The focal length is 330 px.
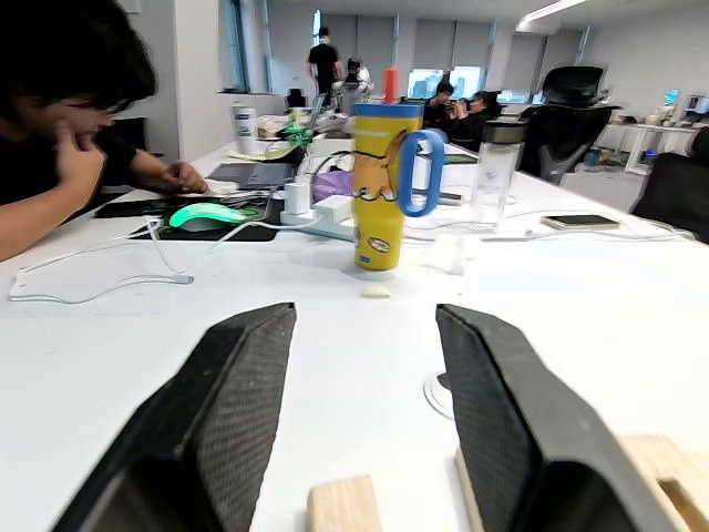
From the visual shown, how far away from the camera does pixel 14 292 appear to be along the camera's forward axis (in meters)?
0.362

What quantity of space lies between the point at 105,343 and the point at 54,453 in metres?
0.112

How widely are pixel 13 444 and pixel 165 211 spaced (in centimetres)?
46.4

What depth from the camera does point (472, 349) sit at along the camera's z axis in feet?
0.238

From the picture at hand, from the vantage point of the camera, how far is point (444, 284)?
0.396 meters

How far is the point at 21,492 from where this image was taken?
18.2 centimetres

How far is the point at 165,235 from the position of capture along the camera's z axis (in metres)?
0.506

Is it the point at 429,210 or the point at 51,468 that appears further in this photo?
the point at 429,210

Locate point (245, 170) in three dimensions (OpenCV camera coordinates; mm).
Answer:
(-300, -308, 867)

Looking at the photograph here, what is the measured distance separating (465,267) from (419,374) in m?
0.211

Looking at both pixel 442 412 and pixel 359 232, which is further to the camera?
pixel 359 232

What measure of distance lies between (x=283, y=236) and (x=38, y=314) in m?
0.291

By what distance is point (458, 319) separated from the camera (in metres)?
0.082

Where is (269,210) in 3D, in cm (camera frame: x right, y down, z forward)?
(-16.7, -14.4, 60.9)

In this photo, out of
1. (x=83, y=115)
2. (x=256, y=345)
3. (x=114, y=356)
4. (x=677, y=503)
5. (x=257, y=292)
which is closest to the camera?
(x=256, y=345)

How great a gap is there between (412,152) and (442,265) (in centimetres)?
14.9

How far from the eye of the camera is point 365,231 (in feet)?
1.338

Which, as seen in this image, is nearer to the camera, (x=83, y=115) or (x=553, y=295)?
(x=553, y=295)

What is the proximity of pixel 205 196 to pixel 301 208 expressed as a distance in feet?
0.838

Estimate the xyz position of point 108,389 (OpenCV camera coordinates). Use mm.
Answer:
(-188, 74, 249)

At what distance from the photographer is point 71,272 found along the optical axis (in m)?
0.403

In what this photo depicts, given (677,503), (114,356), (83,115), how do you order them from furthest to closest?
(83,115) → (114,356) → (677,503)

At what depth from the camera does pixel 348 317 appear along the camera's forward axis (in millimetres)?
336
